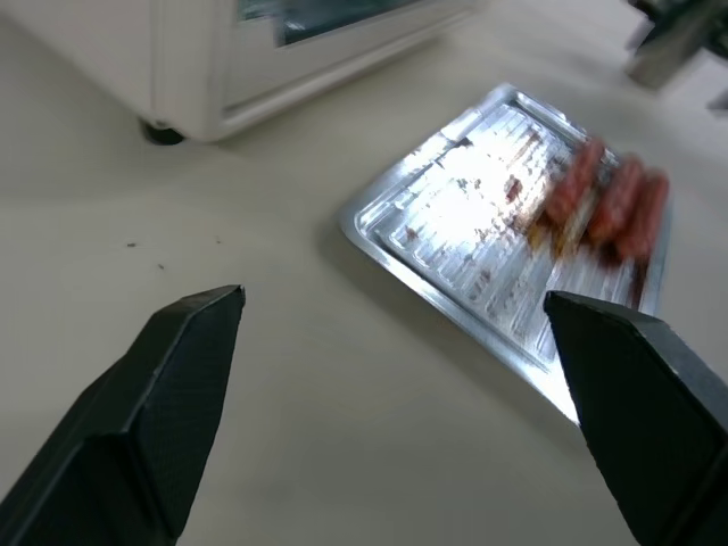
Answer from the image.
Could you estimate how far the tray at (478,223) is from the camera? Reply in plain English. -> Looking through the camera, the tray at (478,223) is about 21.2 cm away.
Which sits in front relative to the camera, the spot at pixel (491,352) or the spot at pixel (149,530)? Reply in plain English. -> Of the spot at pixel (491,352) and the spot at pixel (149,530), the lower depth value goes to the spot at pixel (149,530).
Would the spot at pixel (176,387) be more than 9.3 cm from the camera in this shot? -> No.
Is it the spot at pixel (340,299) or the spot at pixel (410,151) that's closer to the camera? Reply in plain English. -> Between the spot at pixel (340,299) and the spot at pixel (410,151), the one closer to the camera is the spot at pixel (340,299).
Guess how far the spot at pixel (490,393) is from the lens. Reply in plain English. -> The image puts the spot at pixel (490,393) at a depth of 15.4 cm.
